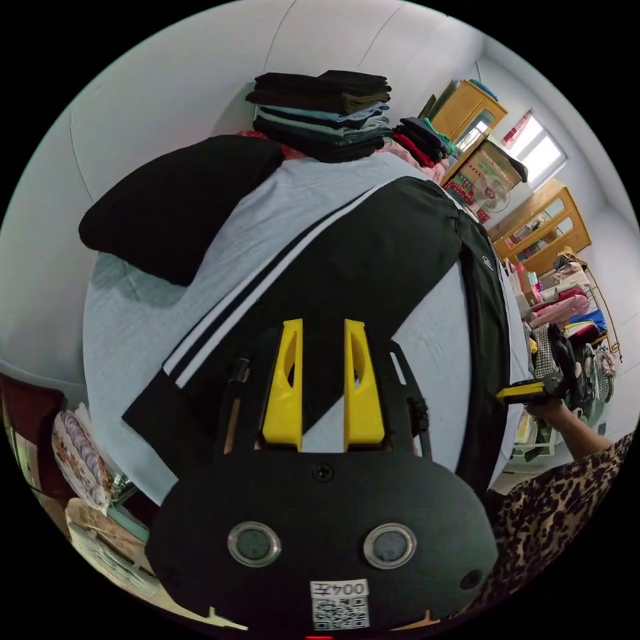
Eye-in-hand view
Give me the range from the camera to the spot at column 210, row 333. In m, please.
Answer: 0.217 metres.
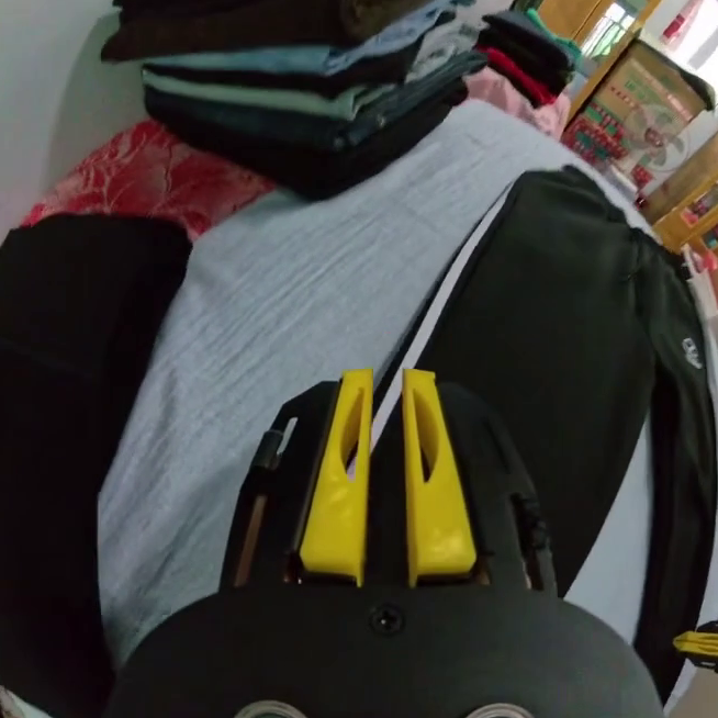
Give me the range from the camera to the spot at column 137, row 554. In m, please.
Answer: 0.168 metres.
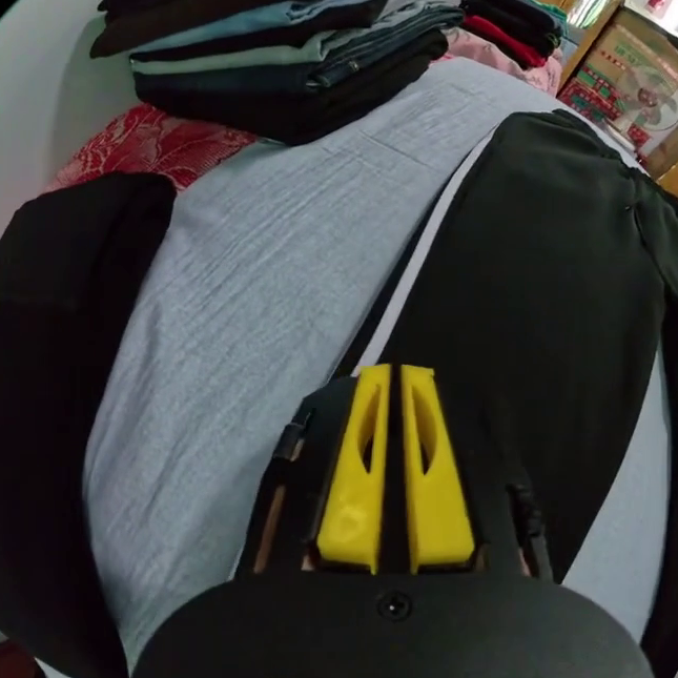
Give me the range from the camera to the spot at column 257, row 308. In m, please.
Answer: 0.229 metres.
